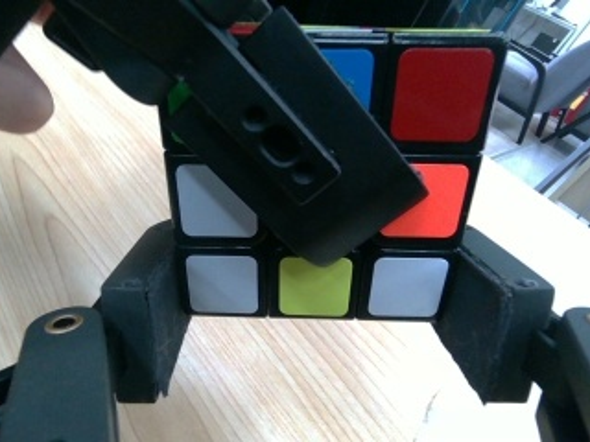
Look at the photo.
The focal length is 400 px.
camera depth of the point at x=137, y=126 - 10.8 inches
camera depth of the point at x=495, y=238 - 13.7 inches
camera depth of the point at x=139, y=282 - 2.6 inches
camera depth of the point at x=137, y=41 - 2.2 inches
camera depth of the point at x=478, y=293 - 3.0 inches
